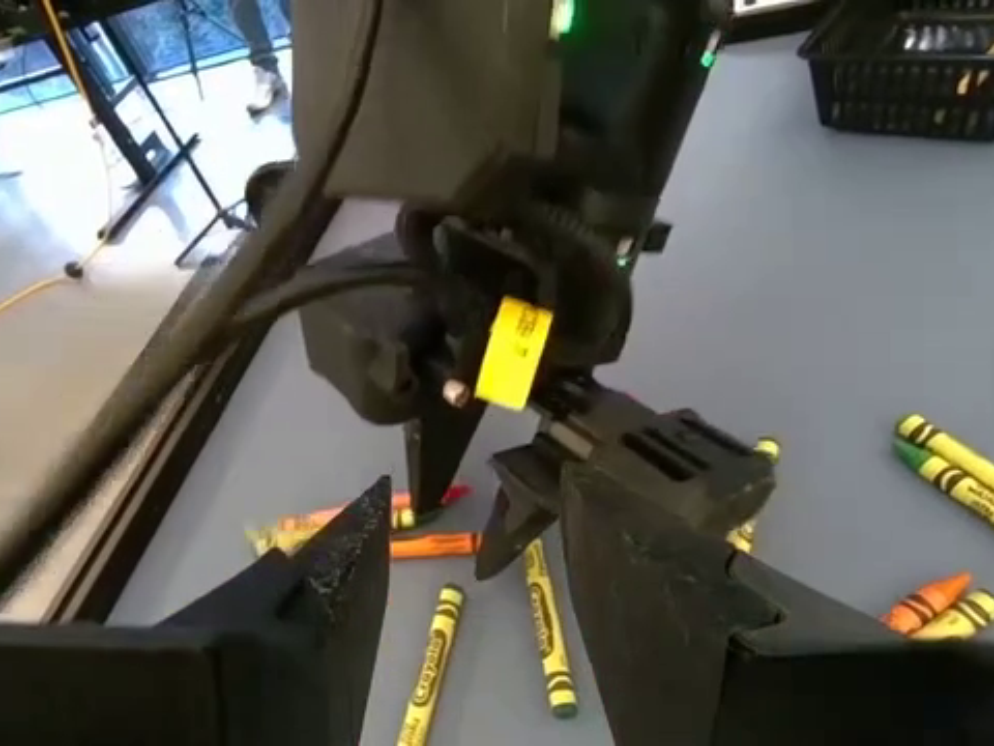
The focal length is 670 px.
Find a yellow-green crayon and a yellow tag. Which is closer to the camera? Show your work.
Yellow-green crayon: at (562, 693), depth ~ 22.9 cm
Yellow tag: at (520, 330), depth ~ 18.6 cm
Comparison: 18.6 < 22.9
Closer to the camera: yellow tag
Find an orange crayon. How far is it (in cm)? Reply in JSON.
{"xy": [939, 593], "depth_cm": 21.4}
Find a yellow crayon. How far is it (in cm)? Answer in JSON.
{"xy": [431, 684], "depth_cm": 24.7}
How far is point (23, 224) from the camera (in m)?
3.024
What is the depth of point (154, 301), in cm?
218.4
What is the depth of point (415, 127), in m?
0.137
